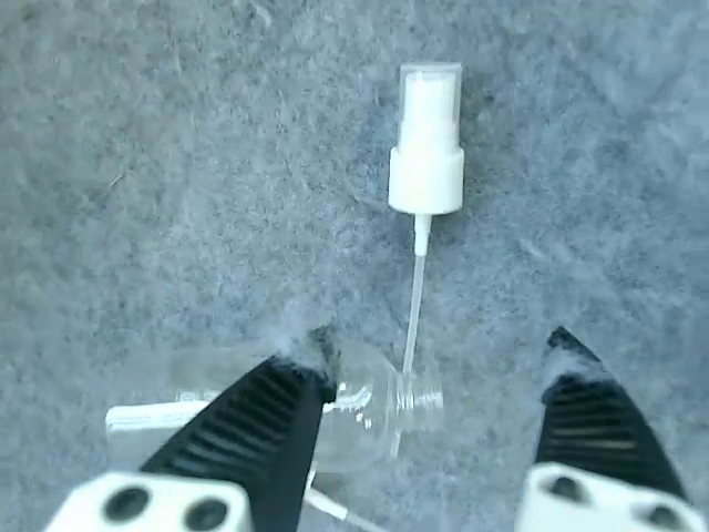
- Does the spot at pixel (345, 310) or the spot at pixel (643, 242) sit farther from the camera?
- the spot at pixel (345, 310)
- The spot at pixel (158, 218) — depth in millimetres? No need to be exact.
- 185 millimeters
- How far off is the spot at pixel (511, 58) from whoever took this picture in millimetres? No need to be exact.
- 150 millimeters
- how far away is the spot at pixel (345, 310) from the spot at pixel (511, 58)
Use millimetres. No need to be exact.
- 99 millimeters
